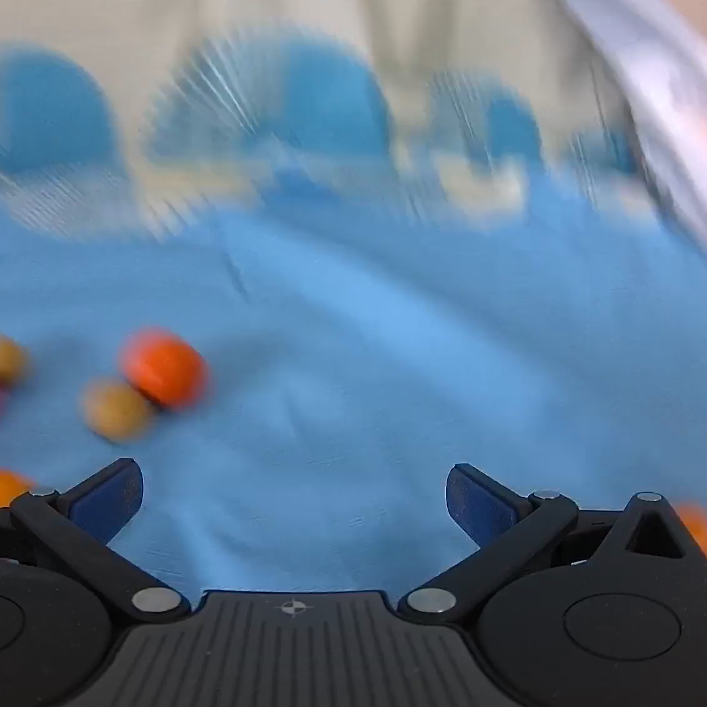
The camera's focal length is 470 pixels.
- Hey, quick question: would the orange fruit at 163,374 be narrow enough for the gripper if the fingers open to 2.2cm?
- no
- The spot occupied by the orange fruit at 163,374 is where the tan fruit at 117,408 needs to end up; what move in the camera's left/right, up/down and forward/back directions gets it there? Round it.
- right: 2cm, up: 2cm and forward: 1cm
